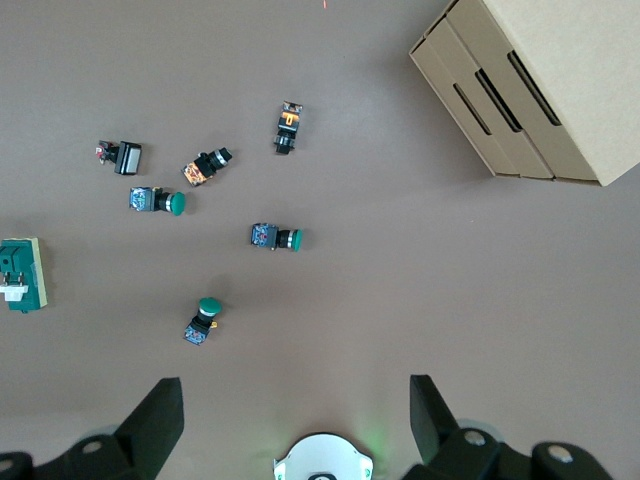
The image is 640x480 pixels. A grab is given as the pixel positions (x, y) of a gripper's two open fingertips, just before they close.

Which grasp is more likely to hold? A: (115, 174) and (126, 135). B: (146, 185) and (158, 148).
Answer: A

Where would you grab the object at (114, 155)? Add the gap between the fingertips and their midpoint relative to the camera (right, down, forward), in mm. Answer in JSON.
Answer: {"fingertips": [[119, 176], [127, 135]], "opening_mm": 66, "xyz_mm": [-317, -136, 613]}

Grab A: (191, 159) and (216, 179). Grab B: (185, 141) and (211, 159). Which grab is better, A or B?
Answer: A

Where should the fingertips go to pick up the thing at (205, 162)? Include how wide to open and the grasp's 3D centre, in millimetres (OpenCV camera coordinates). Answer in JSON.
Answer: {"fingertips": [[198, 150], [221, 178]], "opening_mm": 56, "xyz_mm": [-179, -123, 619]}

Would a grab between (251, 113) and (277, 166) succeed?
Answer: No

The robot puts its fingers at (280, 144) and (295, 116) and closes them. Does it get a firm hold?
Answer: No

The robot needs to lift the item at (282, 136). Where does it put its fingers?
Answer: [[272, 125], [303, 135]]

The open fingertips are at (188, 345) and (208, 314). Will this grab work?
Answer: No

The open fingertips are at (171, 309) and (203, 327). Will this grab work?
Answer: No

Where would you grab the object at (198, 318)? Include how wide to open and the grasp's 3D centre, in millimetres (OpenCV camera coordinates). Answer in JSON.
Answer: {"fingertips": [[190, 311], [222, 326]], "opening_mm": 60, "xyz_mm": [-201, 135, 672]}

